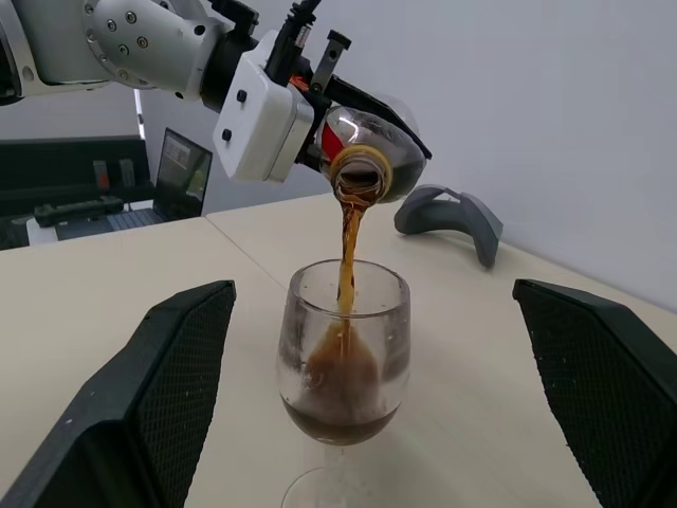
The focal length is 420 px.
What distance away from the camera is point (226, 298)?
97 millimetres

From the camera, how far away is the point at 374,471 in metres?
0.291

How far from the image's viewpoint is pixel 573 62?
0.555 metres

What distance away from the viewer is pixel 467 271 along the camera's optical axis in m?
0.580

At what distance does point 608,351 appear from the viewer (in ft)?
0.228

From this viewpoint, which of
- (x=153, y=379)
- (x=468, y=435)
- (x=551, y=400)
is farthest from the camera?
(x=468, y=435)

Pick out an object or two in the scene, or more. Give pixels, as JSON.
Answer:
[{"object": "wine glass", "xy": [345, 361]}]

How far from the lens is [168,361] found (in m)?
0.066

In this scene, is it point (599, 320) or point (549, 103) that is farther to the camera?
point (549, 103)

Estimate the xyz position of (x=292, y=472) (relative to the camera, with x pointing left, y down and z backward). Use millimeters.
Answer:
(26, 147, -286)

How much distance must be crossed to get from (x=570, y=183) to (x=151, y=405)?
0.658m

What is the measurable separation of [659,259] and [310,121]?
548 millimetres

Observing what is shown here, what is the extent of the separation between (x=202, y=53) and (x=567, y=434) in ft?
0.768

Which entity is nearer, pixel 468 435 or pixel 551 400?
pixel 551 400

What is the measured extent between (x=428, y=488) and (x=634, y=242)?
1.501ft

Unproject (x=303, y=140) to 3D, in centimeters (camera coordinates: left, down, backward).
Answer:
(1.2, -5.0, -18.8)

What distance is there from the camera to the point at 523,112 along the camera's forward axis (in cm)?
62.4

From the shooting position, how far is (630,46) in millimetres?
505
